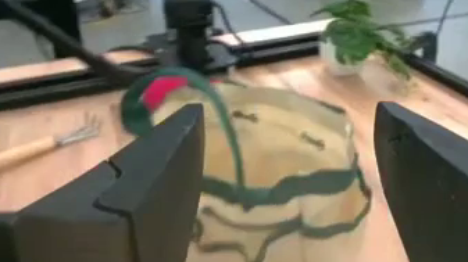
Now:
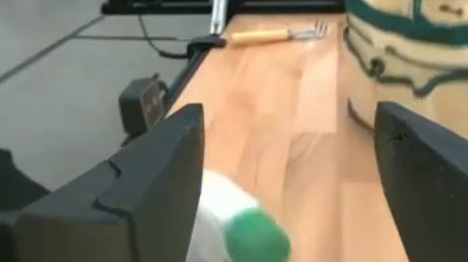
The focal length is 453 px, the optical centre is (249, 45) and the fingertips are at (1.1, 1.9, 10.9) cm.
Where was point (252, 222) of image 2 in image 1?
out of view
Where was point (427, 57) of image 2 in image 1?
[252, 219]
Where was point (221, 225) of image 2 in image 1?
out of view
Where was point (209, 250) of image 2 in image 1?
out of view
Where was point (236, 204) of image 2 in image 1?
out of view
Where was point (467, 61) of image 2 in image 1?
[292, 213]
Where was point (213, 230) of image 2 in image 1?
out of view
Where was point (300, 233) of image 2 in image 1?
out of view
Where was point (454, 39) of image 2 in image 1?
[280, 198]
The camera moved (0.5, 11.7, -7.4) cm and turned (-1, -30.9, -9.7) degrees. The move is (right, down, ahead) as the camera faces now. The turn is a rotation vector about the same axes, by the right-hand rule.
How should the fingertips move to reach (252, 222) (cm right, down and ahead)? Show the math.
In image 1: out of view, so can't triangulate
Depth ≈ 13.4 cm
Right of the camera = (x - centre x) · depth / focal length = (252 - 249) · 13.4 / 453 = 0.1 cm
Down from the camera = (y - centre y) · depth / focal length = (222 - 45) · 13.4 / 453 = 5.2 cm
Offset = (right, down, depth) - fingertips = (0.1, 5.2, 13.4) - (1.1, 1.9, 10.9) = (-1.0, 3.3, 2.5) cm
Between the fingers? no
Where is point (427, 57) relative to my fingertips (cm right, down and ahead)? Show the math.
In image 1: (252, 219)
Lens distortion: small
Corrected for the turn = (252, 219) rotated by (1, 30.9, 9.7) degrees = (485, 255)
Parallax in y = 255 - 57 = 198 px
Pixels from centre = 255 - 45 = 210 px
Depth = (focal length · move down - pixels from centre · move ahead) / parallax = (453 · 11.7 - 210 · (-7.4)) / 198 = (5300.1 - (-1554)) / 198 = 6854.1 / 198 = 34.6 cm
Right of the camera = (x - centre x) · depth / focal length = (427 - 249) · 34.6 / 453 = 13.6 cm
Down from the camera = (y - centre y) · depth / focal length = (57 - 45) · 34.6 / 453 = 0.9 cm
Offset = (right, down, depth) - fingertips = (13.6, 0.9, 34.6) - (1.1, 1.9, 10.9) = (12.5, -1.0, 23.7) cm
Between the fingers? no
